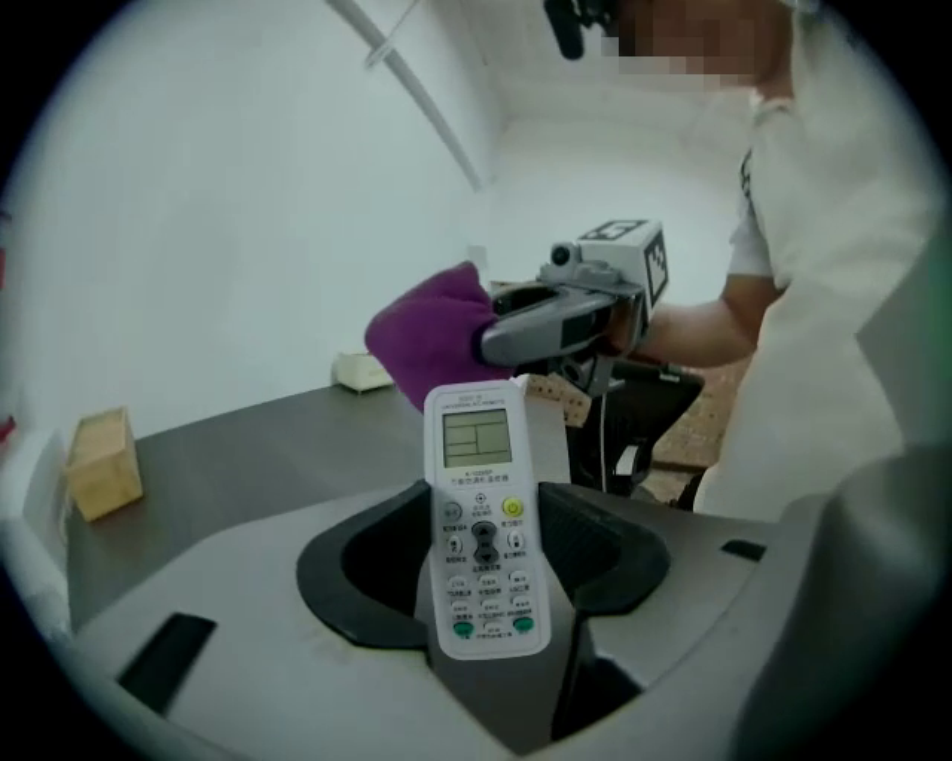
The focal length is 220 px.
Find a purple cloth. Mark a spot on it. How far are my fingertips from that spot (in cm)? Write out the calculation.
Where the fingertips would meet: at (494, 479), depth ≈ 11.0 cm
Purple cloth: at (421, 339), depth ≈ 11.2 cm
Forward = object depth − fingertip depth = 11.2 − 11.0 = 0.2 cm
Right of the fingertips ≈ -3.8 cm
Down from the fingertips ≈ -7.2 cm
Distance = √(forward² + right² + down²) = √(0.2² + (-3.8)² + (-7.2)²) = 8.1 cm
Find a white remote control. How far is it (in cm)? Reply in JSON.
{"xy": [487, 564], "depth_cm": 7.5}
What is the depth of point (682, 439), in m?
1.852
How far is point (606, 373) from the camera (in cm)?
18.6
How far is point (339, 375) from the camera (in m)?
0.712
